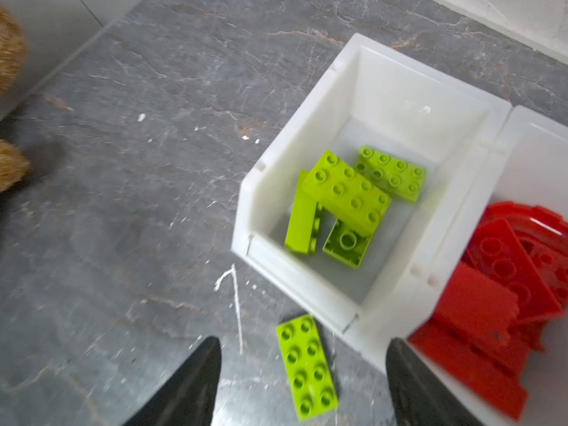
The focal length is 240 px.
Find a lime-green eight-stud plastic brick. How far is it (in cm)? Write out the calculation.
Pixel: (395, 175)
Edges: (356, 162), (422, 186)
Size in the image = √((422 - 356)² + (186 - 162)²) = 70 px
True size ≈ 6.3 cm
Distance from the camera = focal length × true size / size in the image = 240 × 6.3 / 70 = 21.6 cm
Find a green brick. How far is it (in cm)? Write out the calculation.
Pixel: (314, 393)
Edges: (286, 372), (326, 361)
Size in the image = √((326 - 286)² + (372 - 361)²) = 41 px
True size ≈ 3.2 cm
Distance from the camera = focal length × true size / size in the image = 240 × 3.2 / 41 = 18.7 cm
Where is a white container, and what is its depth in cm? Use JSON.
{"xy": [381, 102], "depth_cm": 21.3}
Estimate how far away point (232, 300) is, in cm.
21.4
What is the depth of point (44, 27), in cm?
34.0
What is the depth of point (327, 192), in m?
0.18
